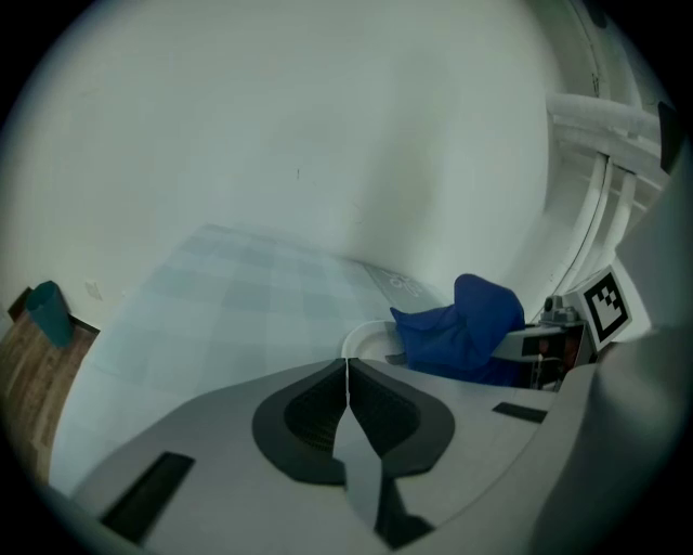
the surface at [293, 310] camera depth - 211 millimetres
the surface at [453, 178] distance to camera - 387 millimetres
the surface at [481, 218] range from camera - 500 millimetres
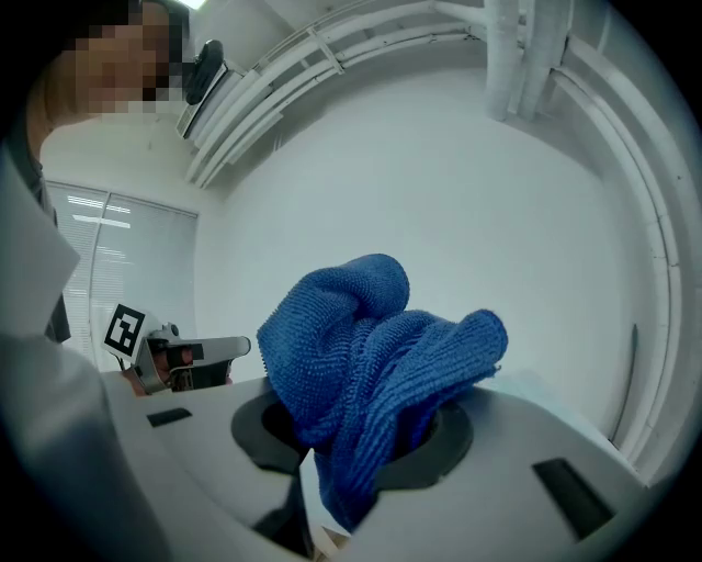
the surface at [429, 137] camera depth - 645 millimetres
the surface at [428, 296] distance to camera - 643 millimetres
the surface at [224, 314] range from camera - 1347 millimetres
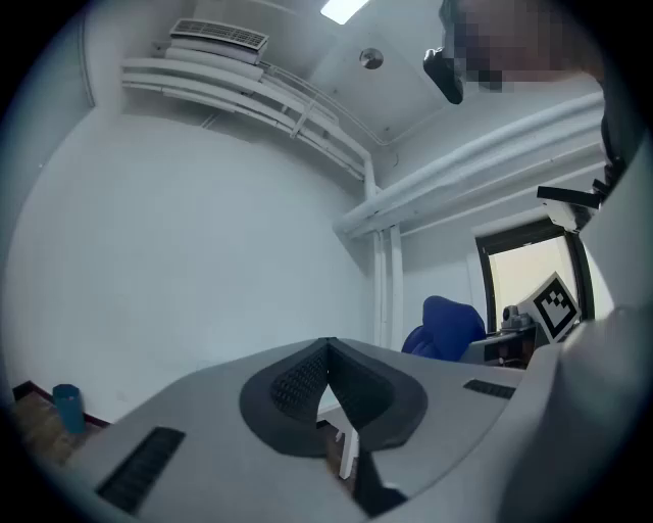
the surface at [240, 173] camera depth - 1093 millimetres
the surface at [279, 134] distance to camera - 1410 millimetres
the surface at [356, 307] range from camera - 1520 millimetres
